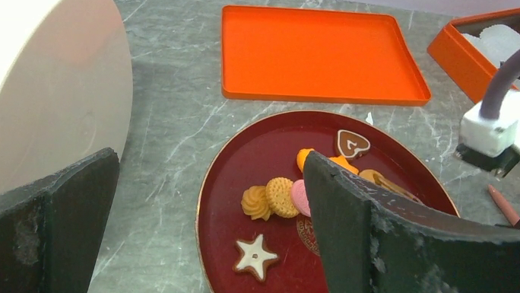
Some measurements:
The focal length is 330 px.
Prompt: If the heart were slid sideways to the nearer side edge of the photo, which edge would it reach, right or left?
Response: right

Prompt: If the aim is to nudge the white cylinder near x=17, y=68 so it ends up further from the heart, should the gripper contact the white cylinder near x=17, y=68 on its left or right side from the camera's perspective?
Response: right

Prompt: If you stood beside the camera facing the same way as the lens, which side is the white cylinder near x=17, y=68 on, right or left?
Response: left

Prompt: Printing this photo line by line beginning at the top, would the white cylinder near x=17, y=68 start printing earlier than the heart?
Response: yes

